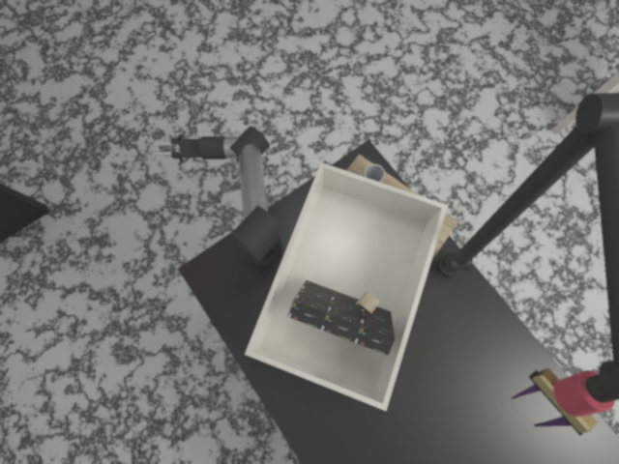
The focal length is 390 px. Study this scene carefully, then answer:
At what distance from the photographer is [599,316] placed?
2004mm

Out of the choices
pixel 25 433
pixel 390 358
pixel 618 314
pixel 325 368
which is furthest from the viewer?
pixel 25 433

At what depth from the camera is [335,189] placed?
4.330ft

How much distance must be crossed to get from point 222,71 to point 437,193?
1.511m

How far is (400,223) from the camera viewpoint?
1.304 m

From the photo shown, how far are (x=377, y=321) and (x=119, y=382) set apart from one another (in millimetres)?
1537

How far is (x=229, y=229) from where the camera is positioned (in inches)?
84.79

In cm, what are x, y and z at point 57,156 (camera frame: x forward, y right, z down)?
(228.4, -149.1, -44.9)

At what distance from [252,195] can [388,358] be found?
2.029 ft

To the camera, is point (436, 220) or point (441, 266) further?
point (441, 266)

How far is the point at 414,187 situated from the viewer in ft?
7.218

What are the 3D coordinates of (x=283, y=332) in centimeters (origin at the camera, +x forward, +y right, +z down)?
(122.0, -8.1, 31.6)

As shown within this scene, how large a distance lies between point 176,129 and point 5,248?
45.46 inches

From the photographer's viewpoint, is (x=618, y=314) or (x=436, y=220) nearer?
(x=618, y=314)

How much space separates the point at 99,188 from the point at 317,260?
1.600m

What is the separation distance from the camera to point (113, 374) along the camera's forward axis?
1969mm

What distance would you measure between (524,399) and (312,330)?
0.670 metres

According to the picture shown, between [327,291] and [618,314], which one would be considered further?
[327,291]

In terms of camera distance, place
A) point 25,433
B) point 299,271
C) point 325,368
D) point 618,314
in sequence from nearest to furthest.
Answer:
point 618,314 < point 325,368 < point 299,271 < point 25,433

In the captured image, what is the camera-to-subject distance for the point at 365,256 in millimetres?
1277

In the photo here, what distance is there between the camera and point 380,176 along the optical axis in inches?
50.86

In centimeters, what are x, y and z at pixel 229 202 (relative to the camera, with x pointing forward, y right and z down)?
(219.4, -45.4, -16.8)

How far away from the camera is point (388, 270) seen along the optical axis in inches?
49.79
